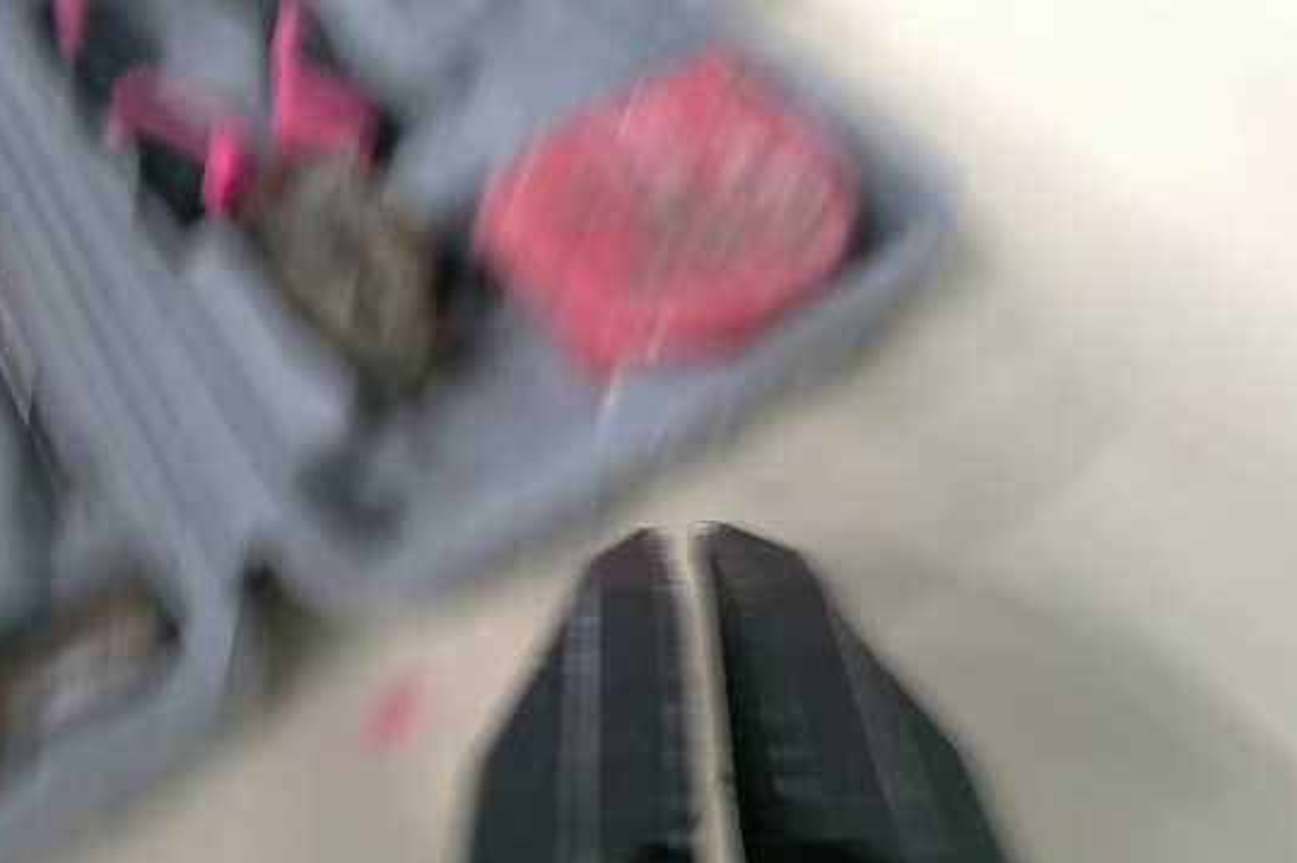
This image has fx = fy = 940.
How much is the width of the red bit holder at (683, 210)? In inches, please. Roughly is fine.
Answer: 2 inches.
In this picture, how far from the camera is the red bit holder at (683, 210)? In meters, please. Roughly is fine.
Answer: 0.15 meters.
